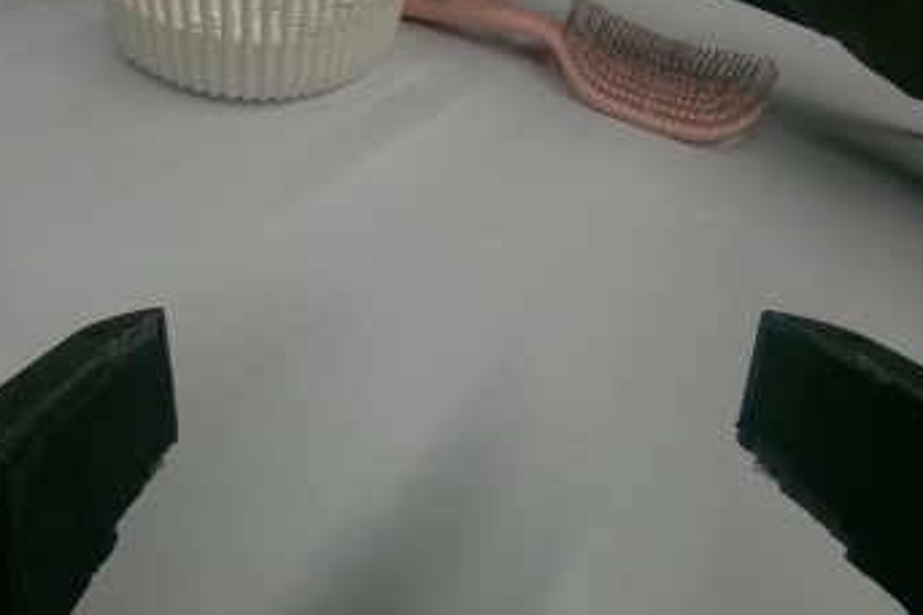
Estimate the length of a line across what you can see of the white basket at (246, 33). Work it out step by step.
Real size ~ 12.5 cm
Opposite edges: (117, 33), (392, 33)
Size in the image = 392 - 117 = 275 px
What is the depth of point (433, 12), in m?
0.340
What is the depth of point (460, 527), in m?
0.160
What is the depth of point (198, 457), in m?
0.159
